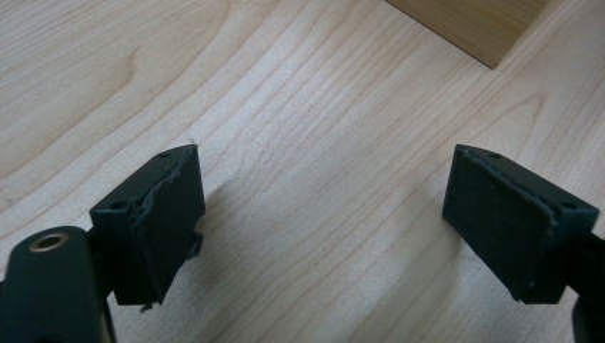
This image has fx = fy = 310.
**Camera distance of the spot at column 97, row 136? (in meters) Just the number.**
0.112

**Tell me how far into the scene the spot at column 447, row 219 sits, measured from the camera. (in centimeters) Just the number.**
9.7

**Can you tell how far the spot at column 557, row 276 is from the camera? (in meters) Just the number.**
0.057

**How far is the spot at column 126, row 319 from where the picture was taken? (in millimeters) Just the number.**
86

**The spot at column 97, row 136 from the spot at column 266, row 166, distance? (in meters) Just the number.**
0.063

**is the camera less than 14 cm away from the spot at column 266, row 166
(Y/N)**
Y

